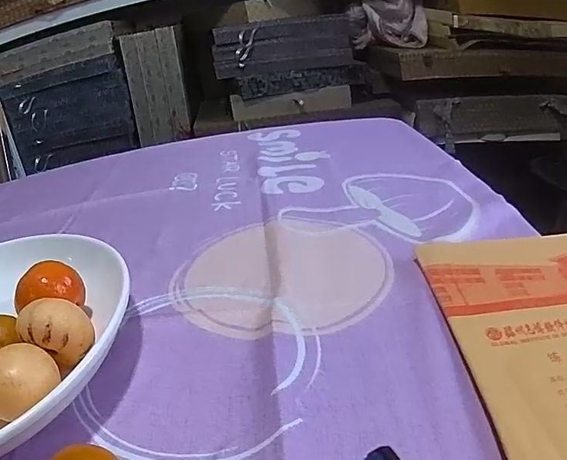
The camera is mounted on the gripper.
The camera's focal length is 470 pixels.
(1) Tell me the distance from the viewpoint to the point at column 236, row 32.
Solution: Measured from the camera, the point at column 236, row 32 is 127.2 cm away.
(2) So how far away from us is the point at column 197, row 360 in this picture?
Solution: Looking through the camera, the point at column 197, row 360 is about 26.6 cm away.
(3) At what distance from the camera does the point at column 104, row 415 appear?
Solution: Measured from the camera, the point at column 104, row 415 is 22.8 cm away.
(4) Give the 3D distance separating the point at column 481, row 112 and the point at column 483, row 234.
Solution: The Euclidean distance from the point at column 481, row 112 to the point at column 483, row 234 measures 109.3 cm.
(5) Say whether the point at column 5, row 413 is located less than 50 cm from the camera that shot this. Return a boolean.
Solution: true
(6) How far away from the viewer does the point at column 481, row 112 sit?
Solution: The point at column 481, row 112 is at a depth of 130.0 cm.
